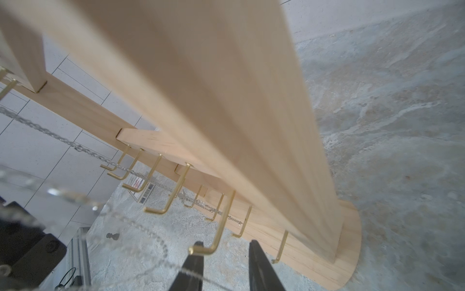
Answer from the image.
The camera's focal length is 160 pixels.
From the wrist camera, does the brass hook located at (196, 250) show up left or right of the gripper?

left

